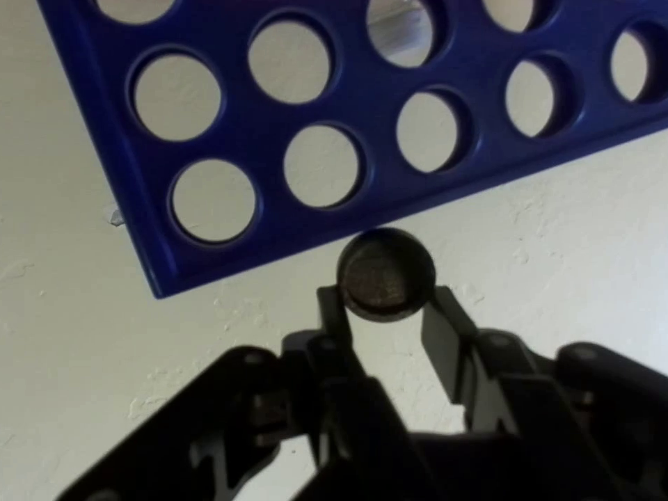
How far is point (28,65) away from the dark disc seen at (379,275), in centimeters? about 22.9 cm
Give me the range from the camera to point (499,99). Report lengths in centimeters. about 16.0 cm
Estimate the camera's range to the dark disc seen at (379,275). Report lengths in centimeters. about 16.8 cm
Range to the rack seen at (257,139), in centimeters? about 14.7 cm
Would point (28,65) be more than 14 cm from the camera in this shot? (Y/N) Y
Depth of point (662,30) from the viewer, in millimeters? about 169 mm
